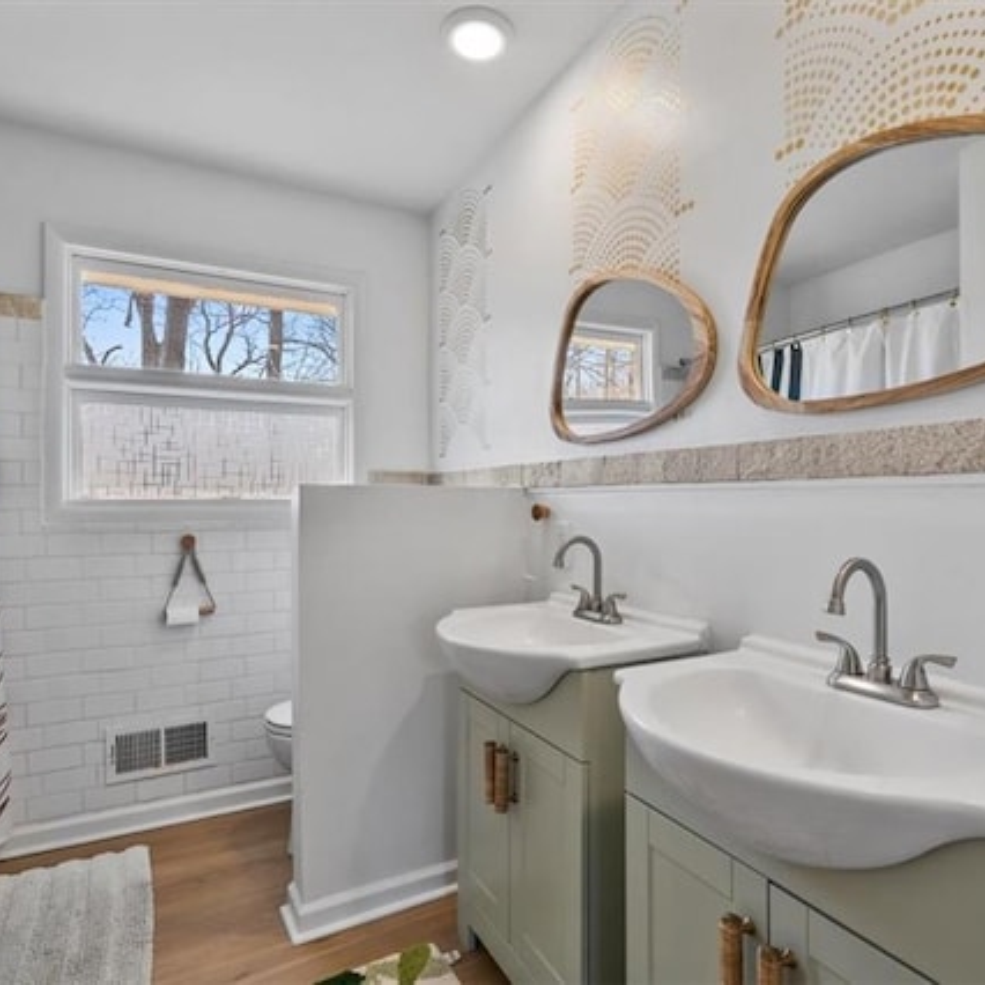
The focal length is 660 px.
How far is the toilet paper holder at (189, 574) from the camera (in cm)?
259.0
